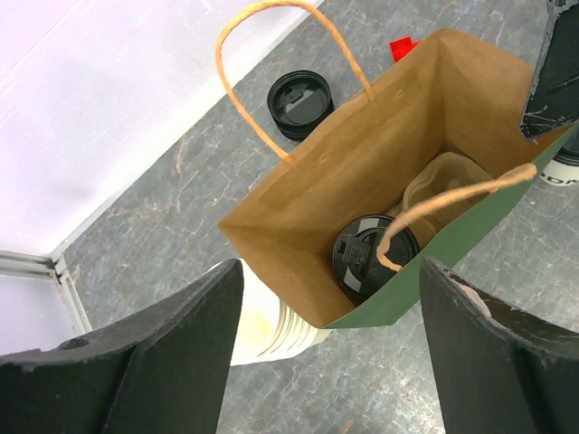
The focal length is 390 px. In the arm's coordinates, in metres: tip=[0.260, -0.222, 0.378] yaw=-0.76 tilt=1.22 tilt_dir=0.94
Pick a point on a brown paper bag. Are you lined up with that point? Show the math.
Brown paper bag: pixel (441, 104)
Going straight down, the gripper lands at: (430, 319)
Offset right in the image ~ 0.042 m
Offset up in the image ~ 0.191 m
Image right, in the arm's axes = (cos(yaw), sin(yaw)) = (cos(-0.76), sin(-0.76)) = (0.725, -0.689)
Image up, in the arm's axes = (-sin(yaw), cos(yaw)) = (0.689, 0.725)
Move = offset right * image right + offset up * image up = 0.042 * (0.725, -0.689) + 0.191 * (0.689, 0.725) = (0.162, 0.110) m
Goal = tip + move = (0.260, -0.222) + (0.162, 0.110) = (0.422, -0.112) m
Length of the move = sqrt(0.162**2 + 0.110**2) = 0.196 m
Lined up (within 0.02 m)? 0.196 >= 0.02, so no
